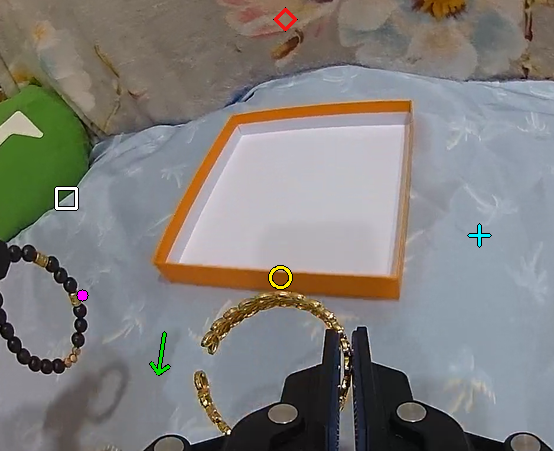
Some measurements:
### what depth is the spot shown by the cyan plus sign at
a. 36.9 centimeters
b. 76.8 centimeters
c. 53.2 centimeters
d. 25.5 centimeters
d. 25.5 centimeters

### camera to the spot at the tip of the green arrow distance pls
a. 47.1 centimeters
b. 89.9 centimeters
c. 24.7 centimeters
c. 24.7 centimeters

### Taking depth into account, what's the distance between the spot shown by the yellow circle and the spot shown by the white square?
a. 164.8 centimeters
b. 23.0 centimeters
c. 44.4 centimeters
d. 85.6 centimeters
c. 44.4 centimeters

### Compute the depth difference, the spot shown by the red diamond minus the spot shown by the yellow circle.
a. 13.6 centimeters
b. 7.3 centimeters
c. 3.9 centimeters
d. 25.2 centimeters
a. 13.6 centimeters

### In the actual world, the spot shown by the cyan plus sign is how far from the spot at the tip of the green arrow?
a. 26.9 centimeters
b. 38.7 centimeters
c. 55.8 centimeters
a. 26.9 centimeters

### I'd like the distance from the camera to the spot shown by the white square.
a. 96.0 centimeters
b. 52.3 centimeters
b. 52.3 centimeters

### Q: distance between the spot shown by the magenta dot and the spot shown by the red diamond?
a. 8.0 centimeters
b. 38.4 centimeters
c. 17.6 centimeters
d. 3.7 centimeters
b. 38.4 centimeters

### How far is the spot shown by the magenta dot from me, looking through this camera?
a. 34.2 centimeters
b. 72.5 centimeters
a. 34.2 centimeters

